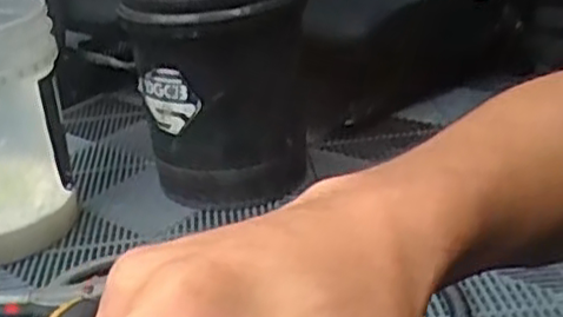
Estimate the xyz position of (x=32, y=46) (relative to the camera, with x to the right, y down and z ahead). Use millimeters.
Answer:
(-351, -159, 1094)

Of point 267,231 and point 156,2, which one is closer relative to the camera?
point 267,231

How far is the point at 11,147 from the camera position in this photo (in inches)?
42.99

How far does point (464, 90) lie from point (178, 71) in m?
0.711

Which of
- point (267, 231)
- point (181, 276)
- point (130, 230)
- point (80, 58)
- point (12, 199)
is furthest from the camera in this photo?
point (80, 58)

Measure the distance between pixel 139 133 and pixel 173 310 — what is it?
4.331 feet

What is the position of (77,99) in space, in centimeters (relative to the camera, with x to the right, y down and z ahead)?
(-44.3, -12.9, 168.9)

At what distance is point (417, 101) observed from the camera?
4.982 ft

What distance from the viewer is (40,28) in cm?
111.0

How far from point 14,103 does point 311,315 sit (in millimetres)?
975

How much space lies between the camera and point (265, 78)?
1.216m

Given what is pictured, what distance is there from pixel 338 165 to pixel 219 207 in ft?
0.837

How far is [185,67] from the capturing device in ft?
3.834

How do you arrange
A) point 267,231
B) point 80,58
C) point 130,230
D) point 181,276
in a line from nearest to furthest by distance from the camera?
point 181,276
point 267,231
point 130,230
point 80,58

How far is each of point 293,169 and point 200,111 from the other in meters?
0.188

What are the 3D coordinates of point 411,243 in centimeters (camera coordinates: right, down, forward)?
(3.8, 2.5, 24.0)

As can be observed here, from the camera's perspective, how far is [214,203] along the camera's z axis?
4.153ft

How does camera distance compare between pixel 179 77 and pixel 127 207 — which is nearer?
pixel 179 77

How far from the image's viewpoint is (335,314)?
20.3cm

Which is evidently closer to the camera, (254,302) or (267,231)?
(254,302)

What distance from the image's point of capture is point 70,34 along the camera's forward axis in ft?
5.520

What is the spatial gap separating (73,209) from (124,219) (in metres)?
0.089

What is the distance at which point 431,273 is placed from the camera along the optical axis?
0.238 metres
